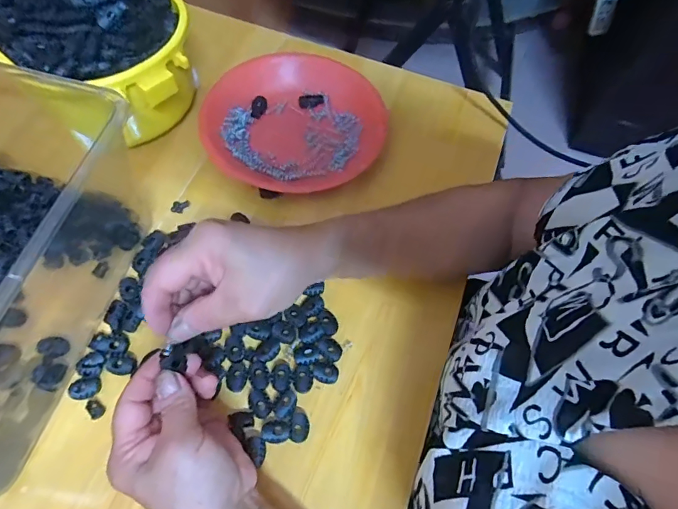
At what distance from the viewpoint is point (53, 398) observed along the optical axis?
351 mm

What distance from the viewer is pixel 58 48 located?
37.8 cm

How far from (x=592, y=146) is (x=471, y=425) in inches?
43.21

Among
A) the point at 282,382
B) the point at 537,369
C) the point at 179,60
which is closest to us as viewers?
the point at 537,369

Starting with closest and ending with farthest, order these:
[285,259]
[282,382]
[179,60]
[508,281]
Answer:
[285,259] < [508,281] < [282,382] < [179,60]

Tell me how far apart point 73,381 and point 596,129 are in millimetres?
1217

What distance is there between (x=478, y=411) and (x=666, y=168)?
0.549 ft

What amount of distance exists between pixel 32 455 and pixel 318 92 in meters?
0.44

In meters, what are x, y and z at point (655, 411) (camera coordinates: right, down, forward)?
(0.127, 0.063, 0.175)

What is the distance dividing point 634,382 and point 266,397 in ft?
0.85

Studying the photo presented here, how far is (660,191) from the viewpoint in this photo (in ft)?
0.74

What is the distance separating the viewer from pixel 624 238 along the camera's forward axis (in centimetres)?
22.7

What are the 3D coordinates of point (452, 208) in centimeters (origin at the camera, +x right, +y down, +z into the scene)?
(9.2, -3.7, 35.5)

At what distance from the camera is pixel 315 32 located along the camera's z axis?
1315 millimetres

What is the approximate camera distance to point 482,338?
10.86 inches

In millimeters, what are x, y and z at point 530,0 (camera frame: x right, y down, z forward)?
(617, -817, 1409)

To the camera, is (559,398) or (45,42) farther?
(45,42)

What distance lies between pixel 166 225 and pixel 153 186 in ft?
0.17

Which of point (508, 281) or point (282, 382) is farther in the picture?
point (282, 382)

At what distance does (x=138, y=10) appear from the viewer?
411 millimetres

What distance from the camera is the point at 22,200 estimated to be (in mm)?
413

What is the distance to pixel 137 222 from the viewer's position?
0.43m
